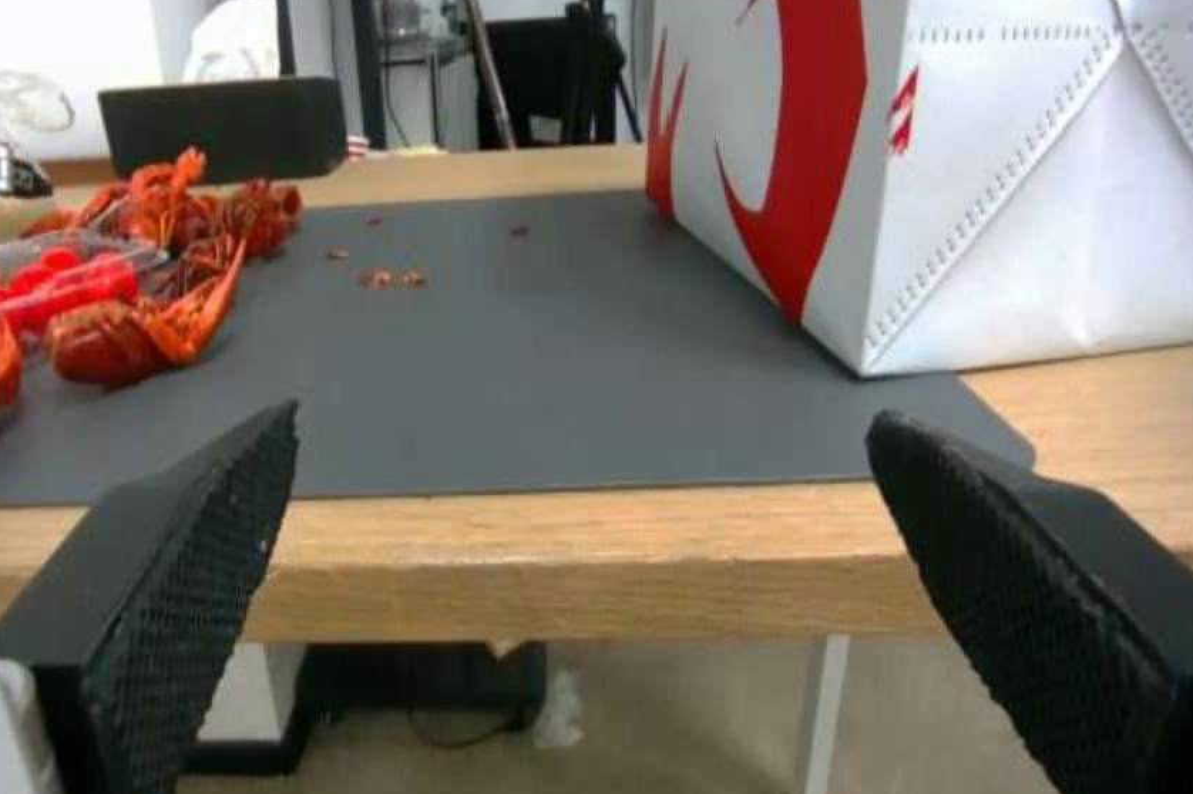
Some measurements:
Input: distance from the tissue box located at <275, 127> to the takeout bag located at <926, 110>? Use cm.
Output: They're about 65.1 cm apart.
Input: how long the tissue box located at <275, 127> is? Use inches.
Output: I make the tissue box located at <275, 127> about 9.7 in.
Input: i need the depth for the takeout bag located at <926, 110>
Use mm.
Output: Approximately 250 mm.
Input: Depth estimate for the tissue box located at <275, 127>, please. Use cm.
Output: Roughly 73.7 cm.
